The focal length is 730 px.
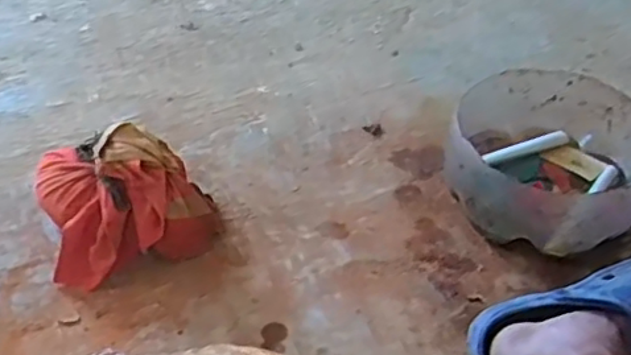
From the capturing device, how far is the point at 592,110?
0.970 m

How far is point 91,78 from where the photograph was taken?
1119 mm

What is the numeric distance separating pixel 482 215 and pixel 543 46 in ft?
1.605

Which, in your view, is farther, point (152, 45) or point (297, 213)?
point (152, 45)

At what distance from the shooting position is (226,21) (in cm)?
125.0

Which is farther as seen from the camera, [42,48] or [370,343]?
[42,48]

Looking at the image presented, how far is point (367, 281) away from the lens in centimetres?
85.7

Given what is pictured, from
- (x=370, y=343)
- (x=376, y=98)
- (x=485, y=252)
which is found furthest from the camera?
(x=376, y=98)

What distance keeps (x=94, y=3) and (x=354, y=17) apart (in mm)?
458

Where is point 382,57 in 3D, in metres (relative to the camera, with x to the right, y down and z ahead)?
(0.108, -0.194, 1.193)

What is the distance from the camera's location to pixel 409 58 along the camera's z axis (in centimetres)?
117.5

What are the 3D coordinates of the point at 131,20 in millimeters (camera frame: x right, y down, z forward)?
(-314, -268, 1241)

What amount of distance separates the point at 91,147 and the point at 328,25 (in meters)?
0.530

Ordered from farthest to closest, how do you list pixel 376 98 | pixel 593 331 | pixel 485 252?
pixel 376 98 > pixel 485 252 > pixel 593 331

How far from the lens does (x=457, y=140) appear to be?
85.1 centimetres

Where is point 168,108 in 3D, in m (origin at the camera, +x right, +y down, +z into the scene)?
(-0.217, -0.101, 1.076)

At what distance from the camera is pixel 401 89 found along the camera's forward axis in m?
1.106

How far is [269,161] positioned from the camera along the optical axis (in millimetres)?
995

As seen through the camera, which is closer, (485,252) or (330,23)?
(485,252)

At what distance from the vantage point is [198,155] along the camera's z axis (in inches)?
39.26

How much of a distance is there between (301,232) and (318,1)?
547 mm

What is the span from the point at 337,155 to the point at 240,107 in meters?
0.173

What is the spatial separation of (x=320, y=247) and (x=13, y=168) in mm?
434
